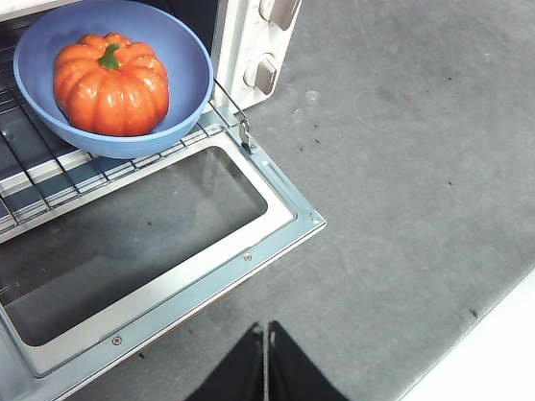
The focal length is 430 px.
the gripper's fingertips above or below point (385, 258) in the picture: below
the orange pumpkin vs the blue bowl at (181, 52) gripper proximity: the orange pumpkin
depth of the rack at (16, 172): 380mm
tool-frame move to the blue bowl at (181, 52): left 71mm / up 83mm / forward 283mm
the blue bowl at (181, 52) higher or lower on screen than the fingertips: higher
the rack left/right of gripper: left
